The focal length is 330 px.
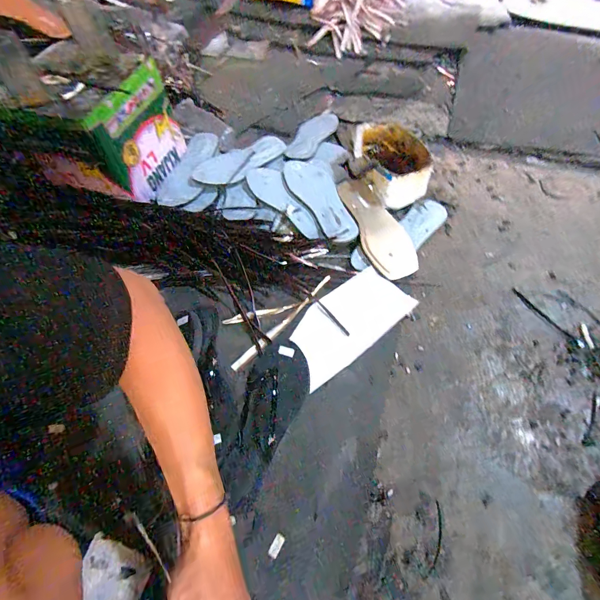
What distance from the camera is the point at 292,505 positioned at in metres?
0.448

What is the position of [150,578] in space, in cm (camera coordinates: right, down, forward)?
(-17.4, 32.3, 38.3)

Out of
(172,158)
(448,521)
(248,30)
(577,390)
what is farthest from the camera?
(248,30)

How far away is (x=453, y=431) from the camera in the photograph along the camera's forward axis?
0.493 metres

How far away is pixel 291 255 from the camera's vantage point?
678 mm

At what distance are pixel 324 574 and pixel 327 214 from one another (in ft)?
1.954

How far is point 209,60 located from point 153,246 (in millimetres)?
768

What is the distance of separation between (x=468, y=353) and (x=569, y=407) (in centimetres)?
15.5

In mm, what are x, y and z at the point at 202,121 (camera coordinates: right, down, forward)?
(-271, -496, 914)

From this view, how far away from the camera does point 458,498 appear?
0.449m

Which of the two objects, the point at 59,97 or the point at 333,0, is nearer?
the point at 59,97

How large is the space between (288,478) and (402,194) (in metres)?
0.582

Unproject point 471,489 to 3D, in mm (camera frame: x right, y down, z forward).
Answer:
(236, 260, 452)

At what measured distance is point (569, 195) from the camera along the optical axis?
728 mm

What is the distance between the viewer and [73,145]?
0.600 meters

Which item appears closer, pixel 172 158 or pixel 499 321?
pixel 499 321

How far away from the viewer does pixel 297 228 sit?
69.3 centimetres

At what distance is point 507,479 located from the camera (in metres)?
0.452

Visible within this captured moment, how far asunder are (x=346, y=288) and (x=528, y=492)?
0.393 meters

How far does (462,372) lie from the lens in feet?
1.769

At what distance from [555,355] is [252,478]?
52.0 cm

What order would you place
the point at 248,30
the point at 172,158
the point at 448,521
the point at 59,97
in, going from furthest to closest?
the point at 248,30, the point at 172,158, the point at 59,97, the point at 448,521

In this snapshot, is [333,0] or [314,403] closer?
[314,403]
